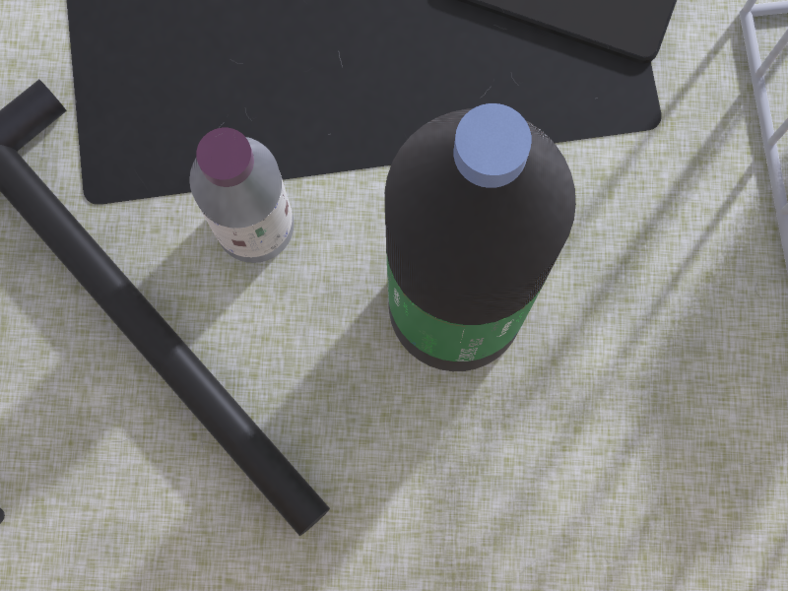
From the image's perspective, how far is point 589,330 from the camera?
765 millimetres

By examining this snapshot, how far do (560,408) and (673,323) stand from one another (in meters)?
0.09

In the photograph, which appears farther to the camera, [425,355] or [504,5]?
[504,5]

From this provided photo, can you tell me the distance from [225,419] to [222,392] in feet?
0.06

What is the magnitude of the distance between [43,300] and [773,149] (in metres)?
0.49

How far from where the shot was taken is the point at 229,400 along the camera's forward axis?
736mm

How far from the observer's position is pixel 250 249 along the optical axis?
0.74 meters

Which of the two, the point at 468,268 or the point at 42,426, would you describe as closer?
the point at 468,268

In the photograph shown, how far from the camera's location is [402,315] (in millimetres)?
672

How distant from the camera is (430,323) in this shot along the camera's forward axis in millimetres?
629

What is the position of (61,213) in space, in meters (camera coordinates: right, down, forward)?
(-0.214, -0.053, 0.760)

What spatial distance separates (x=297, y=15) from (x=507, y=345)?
10.76 inches

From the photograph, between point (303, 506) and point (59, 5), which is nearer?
point (303, 506)

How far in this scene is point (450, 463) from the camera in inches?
29.39

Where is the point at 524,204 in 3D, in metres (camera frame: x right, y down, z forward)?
(0.055, -0.038, 0.498)

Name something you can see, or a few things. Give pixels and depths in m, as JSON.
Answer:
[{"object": "bottle", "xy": [472, 232], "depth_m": 0.504}]

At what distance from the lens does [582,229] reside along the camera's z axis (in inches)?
30.69

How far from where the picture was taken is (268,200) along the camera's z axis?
2.232 ft
